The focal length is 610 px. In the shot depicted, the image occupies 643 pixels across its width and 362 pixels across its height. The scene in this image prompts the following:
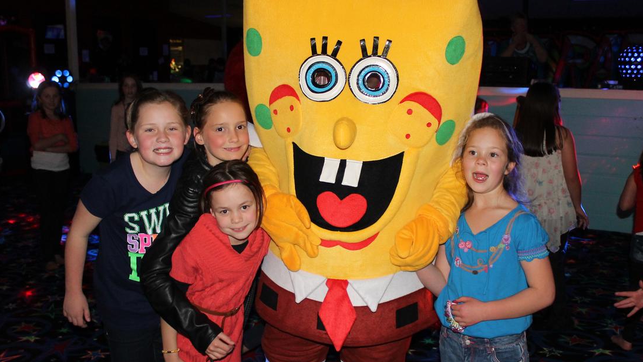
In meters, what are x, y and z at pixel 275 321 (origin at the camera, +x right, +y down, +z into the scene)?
(-0.14, 0.44, 1.92)

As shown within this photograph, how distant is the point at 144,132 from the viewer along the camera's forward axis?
184cm

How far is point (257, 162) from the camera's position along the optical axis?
1.98 m

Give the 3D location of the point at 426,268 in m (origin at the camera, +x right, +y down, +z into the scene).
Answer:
(0.31, 0.26, 1.78)

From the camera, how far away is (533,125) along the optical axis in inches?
121

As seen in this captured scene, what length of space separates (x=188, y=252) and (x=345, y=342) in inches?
21.6

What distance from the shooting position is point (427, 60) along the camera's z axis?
5.68 ft

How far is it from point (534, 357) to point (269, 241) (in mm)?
1950

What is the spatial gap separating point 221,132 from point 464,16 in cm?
81

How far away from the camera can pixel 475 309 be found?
165 cm

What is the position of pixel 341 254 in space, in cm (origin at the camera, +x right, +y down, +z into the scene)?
(6, 22, 180)

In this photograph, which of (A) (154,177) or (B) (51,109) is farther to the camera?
(B) (51,109)

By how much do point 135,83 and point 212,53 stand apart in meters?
14.9

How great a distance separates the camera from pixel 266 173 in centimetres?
193

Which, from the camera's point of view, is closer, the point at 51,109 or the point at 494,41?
the point at 51,109

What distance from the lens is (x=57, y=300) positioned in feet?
12.8

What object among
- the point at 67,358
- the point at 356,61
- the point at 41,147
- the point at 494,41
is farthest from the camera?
the point at 494,41

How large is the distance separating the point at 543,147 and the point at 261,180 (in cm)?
175

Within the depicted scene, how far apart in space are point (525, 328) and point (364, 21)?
3.30 feet

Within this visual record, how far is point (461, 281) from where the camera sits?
1.74m

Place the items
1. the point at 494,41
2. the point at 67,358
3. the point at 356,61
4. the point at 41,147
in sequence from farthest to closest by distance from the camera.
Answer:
the point at 494,41
the point at 41,147
the point at 67,358
the point at 356,61

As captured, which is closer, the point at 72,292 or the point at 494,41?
the point at 72,292

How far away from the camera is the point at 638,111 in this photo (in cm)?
525
